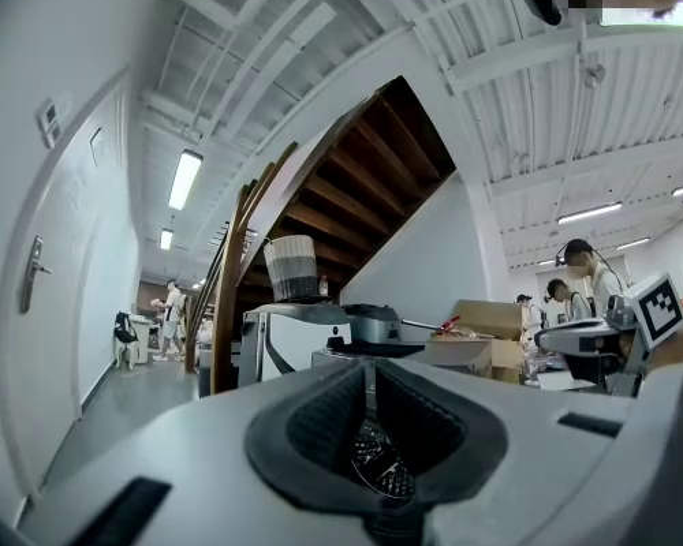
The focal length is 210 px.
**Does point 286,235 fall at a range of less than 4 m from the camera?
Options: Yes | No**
Yes

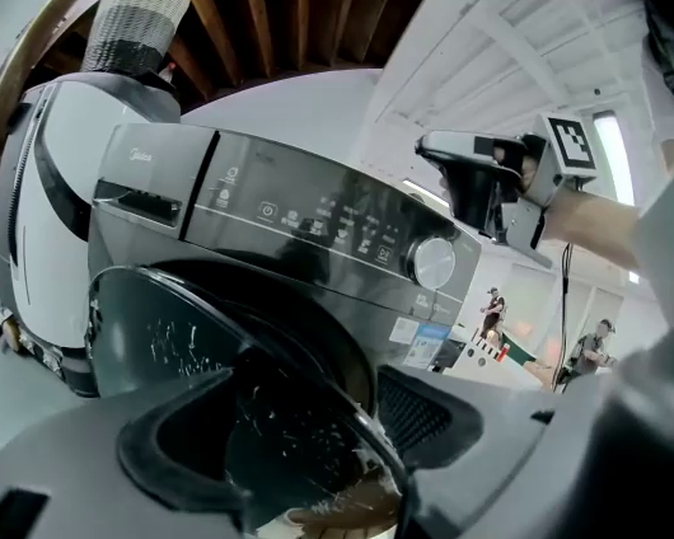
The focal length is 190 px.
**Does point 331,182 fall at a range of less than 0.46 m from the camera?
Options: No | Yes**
Yes

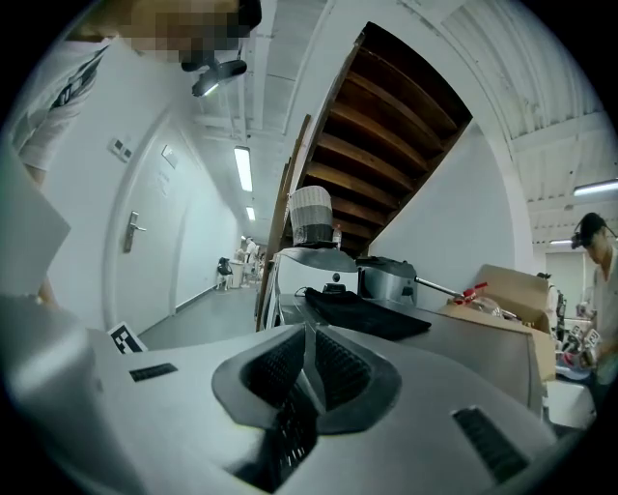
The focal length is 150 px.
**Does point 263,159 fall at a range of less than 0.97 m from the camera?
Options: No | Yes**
No

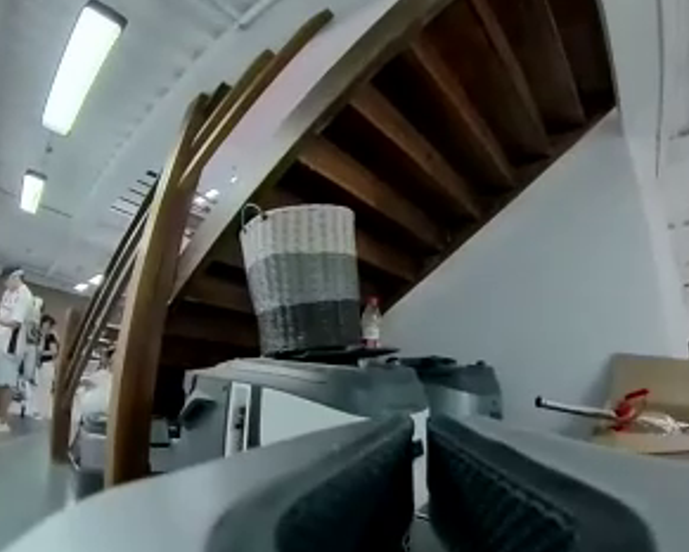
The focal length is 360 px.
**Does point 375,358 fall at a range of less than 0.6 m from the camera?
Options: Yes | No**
No

